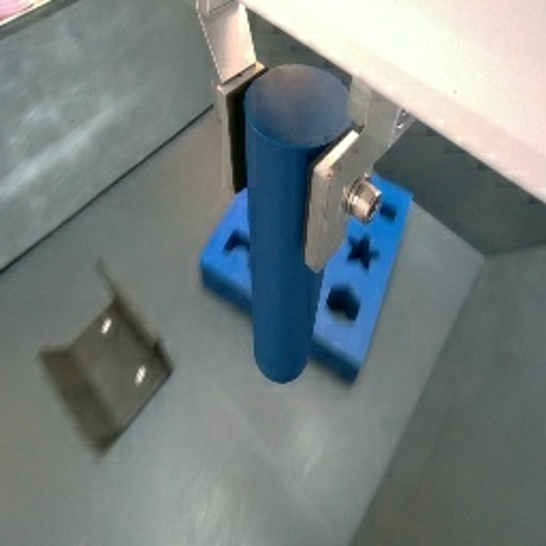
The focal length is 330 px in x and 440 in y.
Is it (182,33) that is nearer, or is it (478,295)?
(478,295)

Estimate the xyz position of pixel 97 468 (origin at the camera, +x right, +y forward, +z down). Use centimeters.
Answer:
(-19.4, 37.8, 16.8)

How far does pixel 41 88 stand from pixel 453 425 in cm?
65.8

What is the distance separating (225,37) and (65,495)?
408mm

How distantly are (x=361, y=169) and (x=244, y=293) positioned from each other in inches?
13.02

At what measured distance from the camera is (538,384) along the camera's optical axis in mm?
329

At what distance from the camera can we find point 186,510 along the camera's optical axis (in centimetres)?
36.1

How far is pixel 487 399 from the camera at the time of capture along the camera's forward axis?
1.157ft

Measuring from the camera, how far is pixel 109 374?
0.417 meters

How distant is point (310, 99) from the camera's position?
123 mm

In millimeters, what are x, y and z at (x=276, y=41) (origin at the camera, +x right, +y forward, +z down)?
(17, 612, -321)

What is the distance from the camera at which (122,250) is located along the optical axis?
50.5 centimetres

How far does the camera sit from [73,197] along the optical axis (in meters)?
0.526

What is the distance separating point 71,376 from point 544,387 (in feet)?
1.689

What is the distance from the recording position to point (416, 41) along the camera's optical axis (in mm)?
64

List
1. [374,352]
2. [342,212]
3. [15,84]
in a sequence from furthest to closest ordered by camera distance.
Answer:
[15,84], [374,352], [342,212]

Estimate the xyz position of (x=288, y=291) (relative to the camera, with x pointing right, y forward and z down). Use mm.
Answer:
(10, 157, 6)

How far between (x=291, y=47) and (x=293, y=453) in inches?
19.98

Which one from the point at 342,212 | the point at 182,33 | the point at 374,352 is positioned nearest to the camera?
the point at 342,212

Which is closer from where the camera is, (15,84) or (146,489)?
(146,489)

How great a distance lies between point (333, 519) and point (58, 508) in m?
0.301

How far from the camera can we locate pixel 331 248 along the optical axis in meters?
0.125

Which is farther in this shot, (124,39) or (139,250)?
(124,39)
